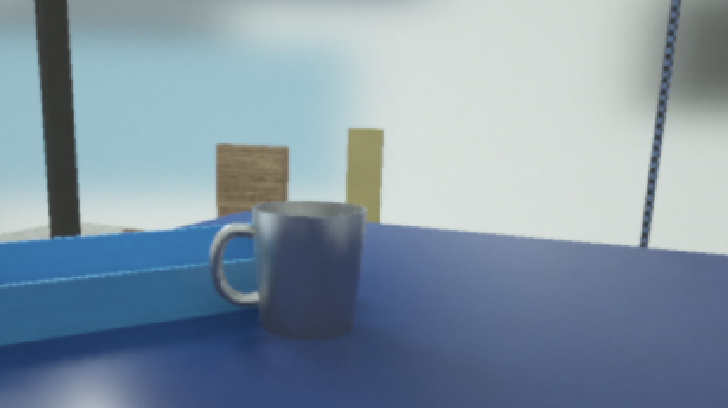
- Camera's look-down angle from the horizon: 8°
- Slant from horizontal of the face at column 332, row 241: 87°
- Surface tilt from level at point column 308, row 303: 85°
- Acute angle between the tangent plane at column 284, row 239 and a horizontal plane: 87°
